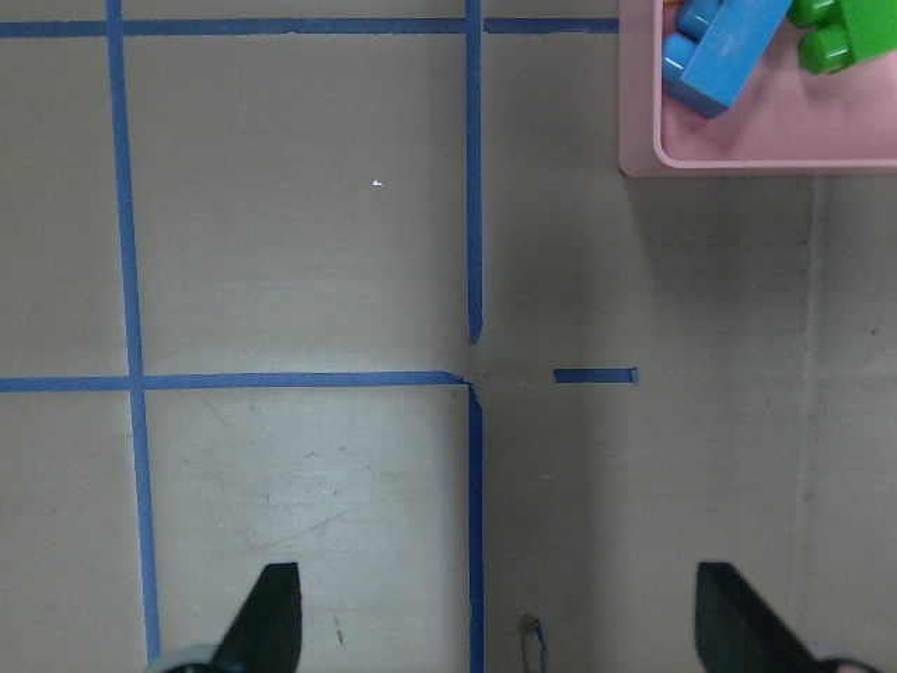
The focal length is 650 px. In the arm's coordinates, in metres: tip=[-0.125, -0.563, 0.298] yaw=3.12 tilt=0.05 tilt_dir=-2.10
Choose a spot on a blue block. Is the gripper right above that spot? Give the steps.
Blue block: pixel (722, 48)
Going straight down, the gripper lands at: (461, 391)
Gap right in the picture ≈ 0.165 m
Gap up in the picture ≈ 0.221 m
Picture right, in the arm's axes = (cos(yaw), sin(yaw)) = (cos(3.12), sin(3.12)) = (-1.000, 0.022)
Picture up, in the arm's axes = (-sin(yaw), cos(yaw)) = (-0.022, -1.000)
Move = gap right × picture right + gap up × picture up = 0.165 × (-1.000, 0.022) + 0.221 × (-0.022, -1.000) = (-0.170, -0.217) m
Goal = tip + move = (-0.125, -0.563) + (-0.170, -0.217) = (-0.295, -0.780) m
Length of the move = √((-0.170)² + (-0.217)²) = 0.276 m
Lined up (within 0.02 m)? 0.276 ≥ 0.02, so no
